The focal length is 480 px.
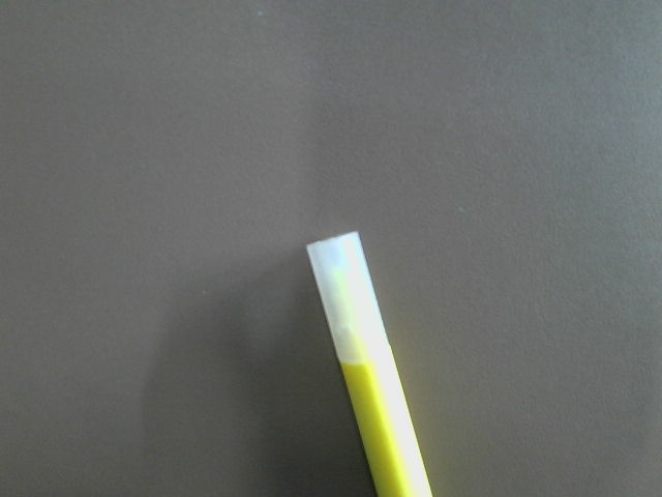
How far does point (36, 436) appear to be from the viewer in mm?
147

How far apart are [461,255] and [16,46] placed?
147 millimetres

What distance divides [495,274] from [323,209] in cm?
5.6

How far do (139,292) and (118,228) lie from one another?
0.020 metres

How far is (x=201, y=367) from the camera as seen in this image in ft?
0.481

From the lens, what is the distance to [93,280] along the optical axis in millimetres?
145

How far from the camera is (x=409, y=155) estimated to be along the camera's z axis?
14.4cm

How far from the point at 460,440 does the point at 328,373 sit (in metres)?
0.046

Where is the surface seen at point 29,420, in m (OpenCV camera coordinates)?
(-0.093, 0.054, 0.147)

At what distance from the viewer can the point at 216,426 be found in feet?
0.484

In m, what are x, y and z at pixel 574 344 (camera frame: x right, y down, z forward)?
(0.075, 0.030, 0.147)

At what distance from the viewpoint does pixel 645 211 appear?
0.477 feet

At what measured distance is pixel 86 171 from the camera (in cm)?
14.3

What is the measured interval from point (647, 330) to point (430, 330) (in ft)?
0.220

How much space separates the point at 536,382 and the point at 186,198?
12.1 centimetres

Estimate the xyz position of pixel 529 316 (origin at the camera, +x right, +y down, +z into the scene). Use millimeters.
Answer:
(60, 21, 147)

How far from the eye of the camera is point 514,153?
14.4 centimetres

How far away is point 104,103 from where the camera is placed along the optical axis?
142 millimetres
